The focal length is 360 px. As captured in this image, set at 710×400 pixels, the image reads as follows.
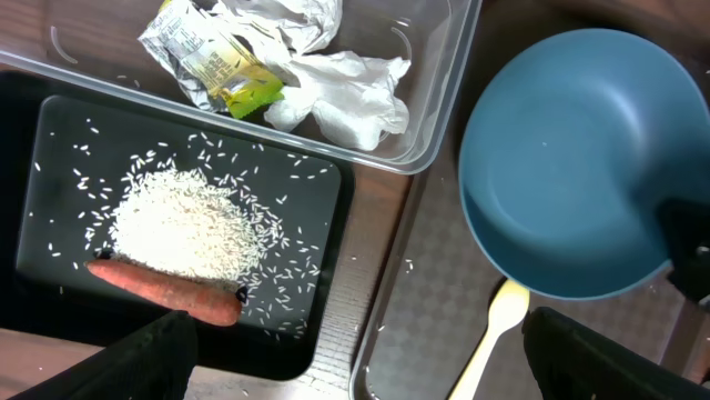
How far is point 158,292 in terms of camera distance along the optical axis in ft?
0.945

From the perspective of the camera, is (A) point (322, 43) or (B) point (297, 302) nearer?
(A) point (322, 43)

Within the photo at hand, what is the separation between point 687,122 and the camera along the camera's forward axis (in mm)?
283

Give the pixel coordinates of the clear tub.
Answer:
[438, 101]

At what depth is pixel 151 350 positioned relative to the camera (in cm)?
7.6

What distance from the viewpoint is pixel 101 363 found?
64mm

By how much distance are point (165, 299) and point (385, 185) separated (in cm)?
20.2

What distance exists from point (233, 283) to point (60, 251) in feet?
0.480

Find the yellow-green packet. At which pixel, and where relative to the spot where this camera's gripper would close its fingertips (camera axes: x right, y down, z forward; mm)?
[223,71], offset (-103, -134, 184)

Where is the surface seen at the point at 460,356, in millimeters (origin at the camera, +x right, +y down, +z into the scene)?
(95, 142, 329)

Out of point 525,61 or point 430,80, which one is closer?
point 430,80

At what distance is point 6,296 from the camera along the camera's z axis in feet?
0.968

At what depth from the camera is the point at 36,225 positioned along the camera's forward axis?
0.296m

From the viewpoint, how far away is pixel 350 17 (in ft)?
0.965

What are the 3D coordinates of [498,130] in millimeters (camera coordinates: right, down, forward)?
(120, -60, 308)

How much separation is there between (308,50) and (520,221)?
22.9 centimetres

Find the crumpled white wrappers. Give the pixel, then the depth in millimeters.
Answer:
(338, 93), 260 millimeters

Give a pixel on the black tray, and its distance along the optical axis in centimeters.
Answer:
[56, 223], 29.7 centimeters

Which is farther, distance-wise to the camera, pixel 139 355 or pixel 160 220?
pixel 160 220

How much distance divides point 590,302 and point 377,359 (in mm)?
204

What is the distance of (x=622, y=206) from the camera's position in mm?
314
